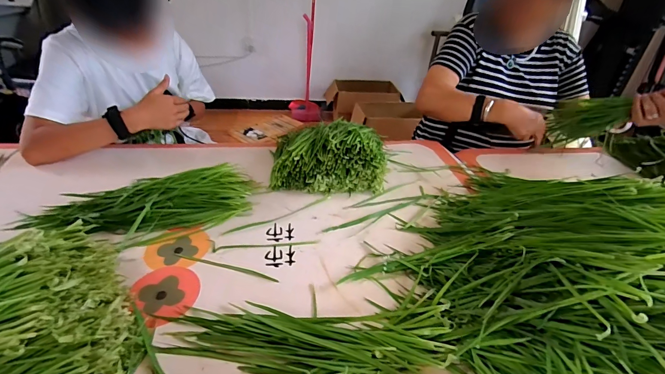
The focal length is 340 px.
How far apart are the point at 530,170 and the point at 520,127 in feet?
0.375

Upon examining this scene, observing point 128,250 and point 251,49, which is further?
point 251,49

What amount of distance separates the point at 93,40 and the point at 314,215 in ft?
2.132

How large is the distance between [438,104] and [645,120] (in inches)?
17.35

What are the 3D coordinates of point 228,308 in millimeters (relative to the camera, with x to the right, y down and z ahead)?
(-136, 159, 444)

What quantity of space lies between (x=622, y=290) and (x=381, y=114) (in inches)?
81.16

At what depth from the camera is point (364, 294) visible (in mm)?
481

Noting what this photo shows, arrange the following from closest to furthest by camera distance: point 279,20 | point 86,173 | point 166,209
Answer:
1. point 166,209
2. point 86,173
3. point 279,20

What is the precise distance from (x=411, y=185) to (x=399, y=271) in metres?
0.252

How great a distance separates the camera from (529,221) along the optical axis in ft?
1.640

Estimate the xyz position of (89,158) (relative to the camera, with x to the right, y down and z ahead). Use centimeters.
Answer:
(-53.8, -6.4, 74.9)

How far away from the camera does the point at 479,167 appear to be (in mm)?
809

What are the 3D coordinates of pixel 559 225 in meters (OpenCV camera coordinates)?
(0.318, 0.054, 0.475)

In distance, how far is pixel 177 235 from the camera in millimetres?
561

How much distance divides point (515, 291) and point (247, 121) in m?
2.371

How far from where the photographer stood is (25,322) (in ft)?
1.037

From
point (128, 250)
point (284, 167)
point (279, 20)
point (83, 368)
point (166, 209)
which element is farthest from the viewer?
point (279, 20)

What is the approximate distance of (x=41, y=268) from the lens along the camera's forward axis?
356 millimetres

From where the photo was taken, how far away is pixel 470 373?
39.2cm

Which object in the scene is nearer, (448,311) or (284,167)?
(448,311)

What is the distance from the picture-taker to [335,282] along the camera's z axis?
0.495 meters

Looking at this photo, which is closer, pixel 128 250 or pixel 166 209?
pixel 128 250

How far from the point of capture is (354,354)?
391 millimetres
